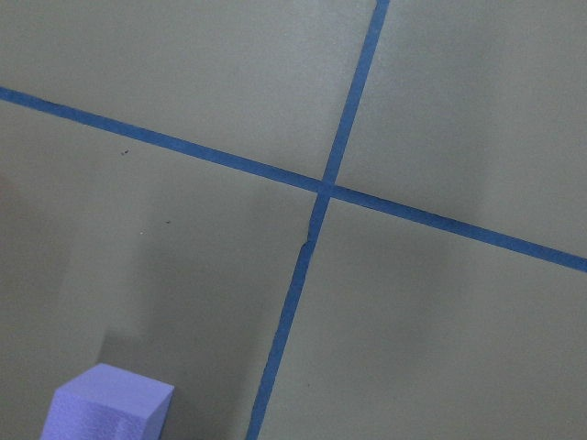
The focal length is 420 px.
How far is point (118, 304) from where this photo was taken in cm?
32.4

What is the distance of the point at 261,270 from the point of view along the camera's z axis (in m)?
0.32

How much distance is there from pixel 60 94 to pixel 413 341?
33.5 centimetres

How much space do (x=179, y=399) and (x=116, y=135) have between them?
0.685 ft

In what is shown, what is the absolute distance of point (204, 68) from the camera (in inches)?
13.18

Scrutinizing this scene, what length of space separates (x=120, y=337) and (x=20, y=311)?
8.1cm

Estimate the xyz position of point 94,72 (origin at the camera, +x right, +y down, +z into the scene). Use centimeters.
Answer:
(-15.9, -11.6, 33.6)

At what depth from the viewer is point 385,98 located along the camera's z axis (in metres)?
0.33

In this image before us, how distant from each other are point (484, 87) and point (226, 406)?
12.39 inches

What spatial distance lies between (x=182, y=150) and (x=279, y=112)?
0.08 m

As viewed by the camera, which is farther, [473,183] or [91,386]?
[473,183]

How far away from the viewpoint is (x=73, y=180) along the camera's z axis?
0.33 m

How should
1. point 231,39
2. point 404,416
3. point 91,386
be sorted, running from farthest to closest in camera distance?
point 231,39 → point 404,416 → point 91,386

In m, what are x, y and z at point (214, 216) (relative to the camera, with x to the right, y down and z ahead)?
(-0.062, -0.001, 0.327)

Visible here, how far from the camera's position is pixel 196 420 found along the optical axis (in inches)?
12.51

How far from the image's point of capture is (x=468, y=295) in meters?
0.32

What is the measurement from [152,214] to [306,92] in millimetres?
153

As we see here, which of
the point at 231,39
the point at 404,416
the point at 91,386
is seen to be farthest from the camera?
the point at 231,39

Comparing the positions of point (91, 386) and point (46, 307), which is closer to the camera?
point (91, 386)

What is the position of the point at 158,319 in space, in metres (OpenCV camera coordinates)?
(-0.104, 0.077, 0.323)

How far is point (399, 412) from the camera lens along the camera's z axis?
0.32m

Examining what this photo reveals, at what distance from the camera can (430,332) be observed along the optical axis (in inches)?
12.56

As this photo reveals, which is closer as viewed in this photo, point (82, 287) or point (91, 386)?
point (91, 386)
